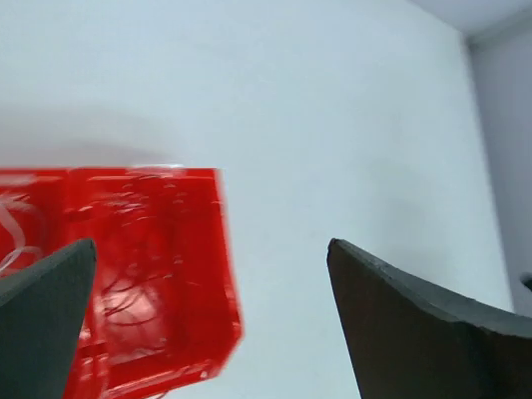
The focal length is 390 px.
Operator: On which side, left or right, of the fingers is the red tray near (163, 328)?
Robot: Left.
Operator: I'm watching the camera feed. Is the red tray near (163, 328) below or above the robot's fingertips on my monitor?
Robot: Below.
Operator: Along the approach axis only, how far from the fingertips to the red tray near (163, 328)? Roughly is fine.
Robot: Around 6 cm.
